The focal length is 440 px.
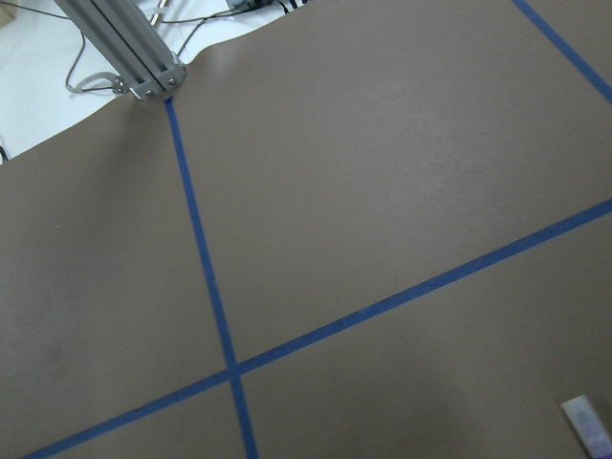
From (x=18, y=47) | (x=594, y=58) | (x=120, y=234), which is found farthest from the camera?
(x=18, y=47)

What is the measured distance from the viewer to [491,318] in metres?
0.339

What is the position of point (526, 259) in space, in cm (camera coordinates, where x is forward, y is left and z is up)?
(35.0, -17.5, -2.5)

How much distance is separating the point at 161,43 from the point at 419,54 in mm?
298

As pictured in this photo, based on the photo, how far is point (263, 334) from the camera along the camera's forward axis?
39.0 cm

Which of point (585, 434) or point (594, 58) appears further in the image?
point (594, 58)

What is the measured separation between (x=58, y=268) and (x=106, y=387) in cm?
16.1

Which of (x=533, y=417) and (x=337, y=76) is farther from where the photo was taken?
(x=337, y=76)

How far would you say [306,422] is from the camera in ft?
1.144

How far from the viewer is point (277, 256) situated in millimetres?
418

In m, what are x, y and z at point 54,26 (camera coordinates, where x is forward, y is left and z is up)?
(0.930, 0.534, 0.427)

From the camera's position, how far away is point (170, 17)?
0.813 metres

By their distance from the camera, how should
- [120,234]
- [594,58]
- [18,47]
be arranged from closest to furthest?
[594,58] < [120,234] < [18,47]

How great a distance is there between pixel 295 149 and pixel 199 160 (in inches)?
4.56

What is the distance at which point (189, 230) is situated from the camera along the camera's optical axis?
0.463 meters

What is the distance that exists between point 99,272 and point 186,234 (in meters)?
0.107

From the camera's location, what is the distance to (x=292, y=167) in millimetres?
456

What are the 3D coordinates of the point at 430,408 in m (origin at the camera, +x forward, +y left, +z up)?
(0.326, -0.092, -0.134)

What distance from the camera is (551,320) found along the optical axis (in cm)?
32.7

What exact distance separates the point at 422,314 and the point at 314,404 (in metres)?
0.113

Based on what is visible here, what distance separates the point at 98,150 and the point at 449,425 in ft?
1.640

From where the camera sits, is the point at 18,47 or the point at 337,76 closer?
the point at 337,76

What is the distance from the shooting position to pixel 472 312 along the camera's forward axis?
0.346 meters
